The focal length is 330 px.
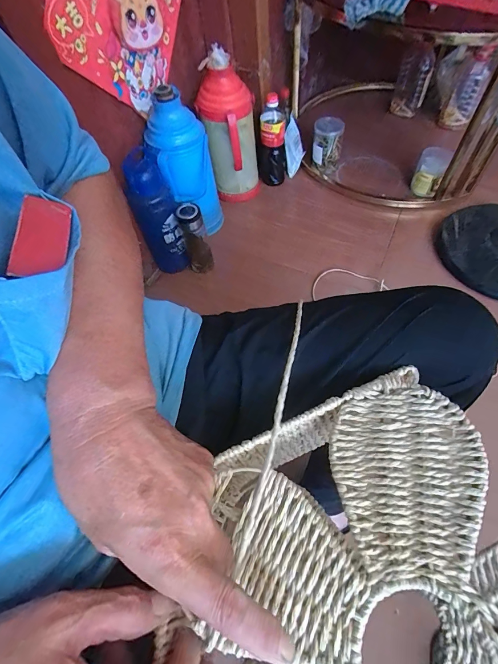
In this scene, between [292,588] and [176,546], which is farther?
[292,588]

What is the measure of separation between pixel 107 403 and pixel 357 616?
0.688 feet

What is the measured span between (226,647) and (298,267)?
2.824 ft

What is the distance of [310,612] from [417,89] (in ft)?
6.03

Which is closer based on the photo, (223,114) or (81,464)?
(81,464)

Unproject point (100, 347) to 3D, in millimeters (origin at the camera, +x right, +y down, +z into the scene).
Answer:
(-100, 11, 236)

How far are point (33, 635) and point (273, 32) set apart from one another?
1210mm

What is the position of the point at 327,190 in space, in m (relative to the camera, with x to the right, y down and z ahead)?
(0.266, -0.468, 1.072)

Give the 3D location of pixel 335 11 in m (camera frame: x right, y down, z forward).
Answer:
(0.197, -0.720, 0.718)

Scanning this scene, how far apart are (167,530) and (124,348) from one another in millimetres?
120

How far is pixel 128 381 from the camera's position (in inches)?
9.17

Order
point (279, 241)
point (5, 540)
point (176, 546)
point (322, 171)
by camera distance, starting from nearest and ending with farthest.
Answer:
point (176, 546), point (5, 540), point (279, 241), point (322, 171)

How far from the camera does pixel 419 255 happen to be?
3.100ft

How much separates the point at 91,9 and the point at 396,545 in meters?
0.91

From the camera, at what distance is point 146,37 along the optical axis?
2.364ft

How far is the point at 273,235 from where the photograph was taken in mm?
1034

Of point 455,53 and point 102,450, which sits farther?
point 455,53

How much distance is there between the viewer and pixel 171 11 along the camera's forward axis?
0.75 meters

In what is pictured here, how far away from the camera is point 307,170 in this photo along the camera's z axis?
114.2 cm

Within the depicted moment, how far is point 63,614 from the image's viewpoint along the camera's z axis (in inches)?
7.59

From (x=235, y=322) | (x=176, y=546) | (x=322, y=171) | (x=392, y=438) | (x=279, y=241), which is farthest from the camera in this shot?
(x=322, y=171)

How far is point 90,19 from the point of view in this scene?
62.2 centimetres

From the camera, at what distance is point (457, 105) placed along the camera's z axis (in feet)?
4.26
